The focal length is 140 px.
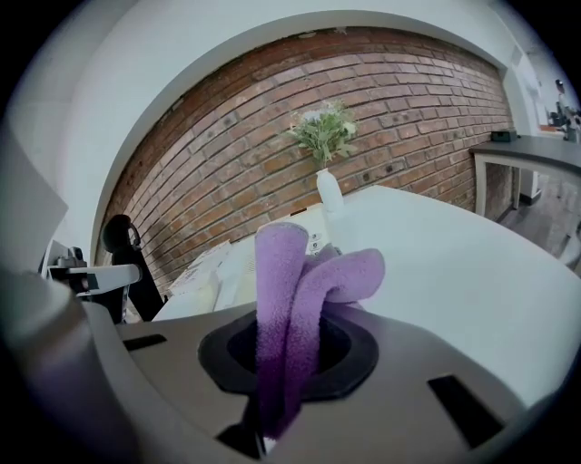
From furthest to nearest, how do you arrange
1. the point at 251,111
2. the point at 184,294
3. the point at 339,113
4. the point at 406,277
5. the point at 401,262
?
the point at 251,111 > the point at 184,294 > the point at 339,113 > the point at 401,262 > the point at 406,277

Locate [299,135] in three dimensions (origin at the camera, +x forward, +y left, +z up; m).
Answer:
(0.398, -0.021, 0.314)

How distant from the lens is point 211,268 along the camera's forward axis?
0.391m

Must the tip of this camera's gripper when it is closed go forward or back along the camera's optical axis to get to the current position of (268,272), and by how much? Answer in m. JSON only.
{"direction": "back", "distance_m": 0.032}

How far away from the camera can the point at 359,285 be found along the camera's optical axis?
0.074m

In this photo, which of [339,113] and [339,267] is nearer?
[339,267]

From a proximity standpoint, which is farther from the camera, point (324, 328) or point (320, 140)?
point (320, 140)

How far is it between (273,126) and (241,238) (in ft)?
1.543

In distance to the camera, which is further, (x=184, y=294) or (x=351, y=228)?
(x=184, y=294)

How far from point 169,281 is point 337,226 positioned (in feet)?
3.707

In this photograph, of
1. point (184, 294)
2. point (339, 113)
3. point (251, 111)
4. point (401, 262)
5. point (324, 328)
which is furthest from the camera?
point (251, 111)

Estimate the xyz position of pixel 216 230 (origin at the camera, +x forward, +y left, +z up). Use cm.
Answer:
(57.6, 34.6, 0.1)

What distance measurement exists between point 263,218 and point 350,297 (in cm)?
50.2

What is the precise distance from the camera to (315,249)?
180 mm

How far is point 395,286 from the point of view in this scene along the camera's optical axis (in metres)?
0.123

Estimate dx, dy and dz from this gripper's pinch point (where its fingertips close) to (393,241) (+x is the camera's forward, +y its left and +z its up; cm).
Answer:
(7.6, -16.2, 3.7)

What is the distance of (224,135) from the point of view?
427 mm

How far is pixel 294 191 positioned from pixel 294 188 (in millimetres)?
10

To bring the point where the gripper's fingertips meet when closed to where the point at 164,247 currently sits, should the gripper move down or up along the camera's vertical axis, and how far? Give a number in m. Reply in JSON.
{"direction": "down", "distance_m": 0.048}

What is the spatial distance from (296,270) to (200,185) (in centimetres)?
61.8

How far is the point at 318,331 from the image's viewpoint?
0.064 metres

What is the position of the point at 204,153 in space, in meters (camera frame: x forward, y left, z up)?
(0.452, 0.352, 0.311)

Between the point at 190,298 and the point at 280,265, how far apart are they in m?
0.395

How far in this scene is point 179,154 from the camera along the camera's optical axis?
17.70 inches

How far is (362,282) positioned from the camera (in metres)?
0.074

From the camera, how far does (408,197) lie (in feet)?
0.893

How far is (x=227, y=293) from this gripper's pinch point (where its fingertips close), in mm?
216
